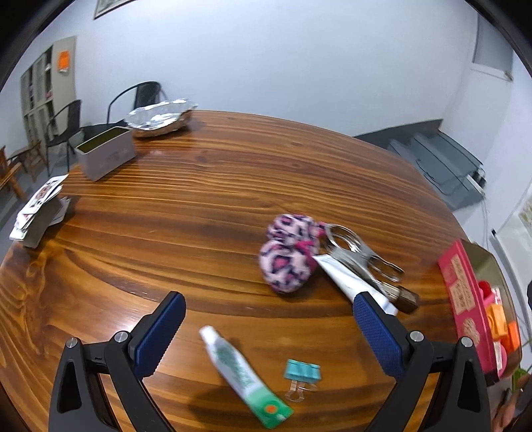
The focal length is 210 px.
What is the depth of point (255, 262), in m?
0.208
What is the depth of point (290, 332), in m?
0.163
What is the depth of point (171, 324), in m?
0.088
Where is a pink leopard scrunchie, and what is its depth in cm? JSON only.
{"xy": [289, 252], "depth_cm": 17.5}
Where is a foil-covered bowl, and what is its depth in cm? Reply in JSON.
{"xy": [159, 116], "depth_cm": 45.7}
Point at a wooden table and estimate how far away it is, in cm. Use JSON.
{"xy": [199, 206], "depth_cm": 25.1}
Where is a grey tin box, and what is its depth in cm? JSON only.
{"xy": [106, 156], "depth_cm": 25.4}
